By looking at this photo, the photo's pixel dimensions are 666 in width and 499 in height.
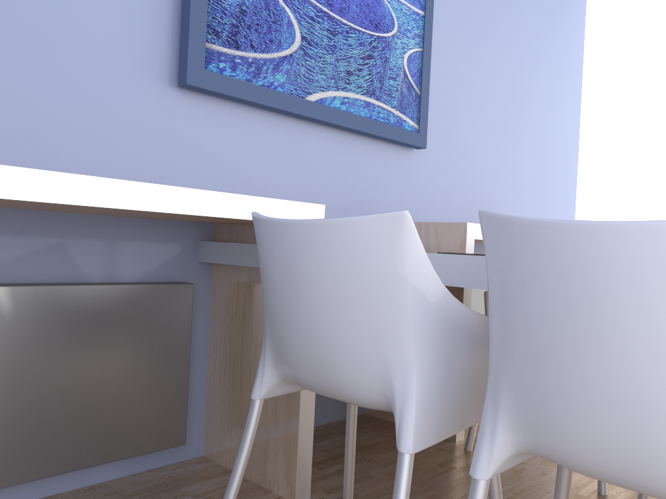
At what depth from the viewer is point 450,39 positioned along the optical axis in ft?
9.43

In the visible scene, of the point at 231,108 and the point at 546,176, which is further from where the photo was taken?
the point at 546,176

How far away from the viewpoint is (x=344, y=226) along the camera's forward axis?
1039 millimetres

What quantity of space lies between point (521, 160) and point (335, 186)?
162 centimetres

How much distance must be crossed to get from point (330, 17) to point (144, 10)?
0.73 metres

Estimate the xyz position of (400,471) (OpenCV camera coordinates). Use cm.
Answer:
(12, 39, 101)

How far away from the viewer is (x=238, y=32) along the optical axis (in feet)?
6.17

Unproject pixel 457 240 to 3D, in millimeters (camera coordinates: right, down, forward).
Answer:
(480, -34, 2222)

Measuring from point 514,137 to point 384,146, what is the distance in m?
1.22

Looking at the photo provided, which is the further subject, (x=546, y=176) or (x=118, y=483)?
(x=546, y=176)

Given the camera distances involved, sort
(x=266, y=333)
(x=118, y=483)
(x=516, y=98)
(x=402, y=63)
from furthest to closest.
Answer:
(x=516, y=98)
(x=402, y=63)
(x=118, y=483)
(x=266, y=333)

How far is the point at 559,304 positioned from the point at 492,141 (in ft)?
8.53

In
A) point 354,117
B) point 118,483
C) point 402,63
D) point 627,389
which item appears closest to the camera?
point 627,389

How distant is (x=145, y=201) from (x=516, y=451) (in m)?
0.89

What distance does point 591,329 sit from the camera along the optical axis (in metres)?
0.74

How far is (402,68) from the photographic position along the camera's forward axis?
8.21 feet

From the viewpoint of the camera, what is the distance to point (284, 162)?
2.13 meters

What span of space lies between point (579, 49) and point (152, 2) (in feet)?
10.7

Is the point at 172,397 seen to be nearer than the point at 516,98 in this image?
Yes

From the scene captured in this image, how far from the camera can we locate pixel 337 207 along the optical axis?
7.70ft

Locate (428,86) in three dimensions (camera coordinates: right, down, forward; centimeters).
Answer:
(44, -75, 264)

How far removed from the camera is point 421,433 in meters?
1.03

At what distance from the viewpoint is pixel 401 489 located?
101cm
